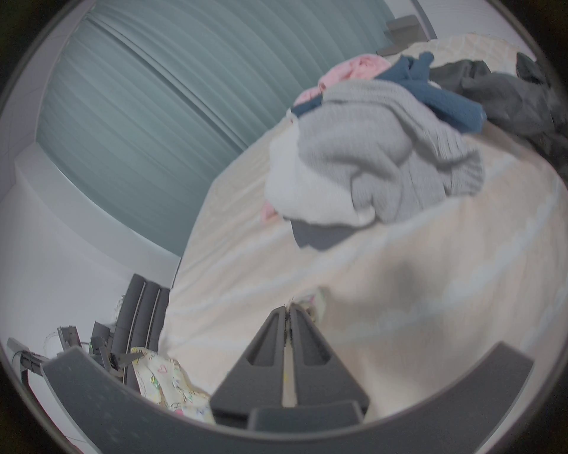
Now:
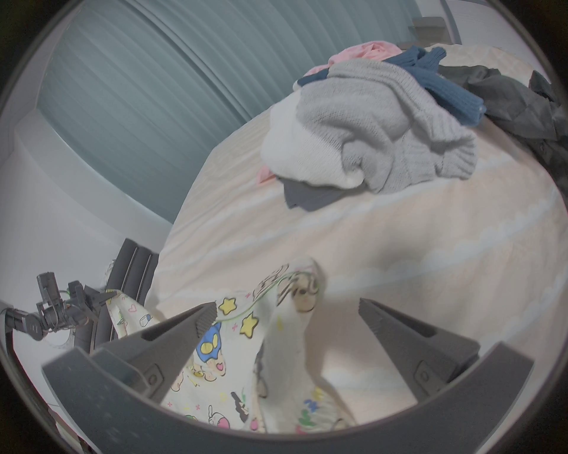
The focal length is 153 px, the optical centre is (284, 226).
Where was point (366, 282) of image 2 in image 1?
[390, 323]
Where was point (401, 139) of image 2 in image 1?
[407, 162]
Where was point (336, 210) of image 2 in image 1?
[350, 247]
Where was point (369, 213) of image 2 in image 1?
[384, 248]
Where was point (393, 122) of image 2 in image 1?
[398, 147]
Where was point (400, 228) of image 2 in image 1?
[418, 262]
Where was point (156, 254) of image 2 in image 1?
[166, 290]
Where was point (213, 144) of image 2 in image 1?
[213, 175]
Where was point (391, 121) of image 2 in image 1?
[396, 146]
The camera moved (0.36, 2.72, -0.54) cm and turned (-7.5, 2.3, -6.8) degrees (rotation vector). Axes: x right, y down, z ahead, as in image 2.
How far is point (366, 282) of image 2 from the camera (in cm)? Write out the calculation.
Same point in image 1: (390, 323)
Lens distortion: too large to triangulate
Depth by eye ≈ 11.0 cm
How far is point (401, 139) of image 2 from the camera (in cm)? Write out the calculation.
Same point in image 1: (407, 162)
Lens distortion: too large to triangulate
Depth by eye ≈ 12.3 cm
